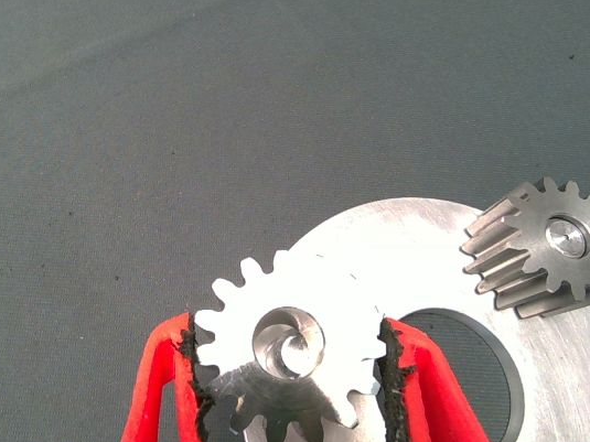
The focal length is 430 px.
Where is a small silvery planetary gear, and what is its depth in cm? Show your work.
Pixel: (297, 345)
Opposite edges: (197, 355), (381, 342)
Size in the image = √((381 − 197)² + (355 − 342)²) = 184 px
Physical size ≈ 3.8 cm
Depth = focal length × physical size / size in the image = 430 × 3.8 / 184 = 8.9 cm
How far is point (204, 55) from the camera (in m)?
0.191
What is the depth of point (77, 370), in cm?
14.1
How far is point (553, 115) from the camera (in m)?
0.191
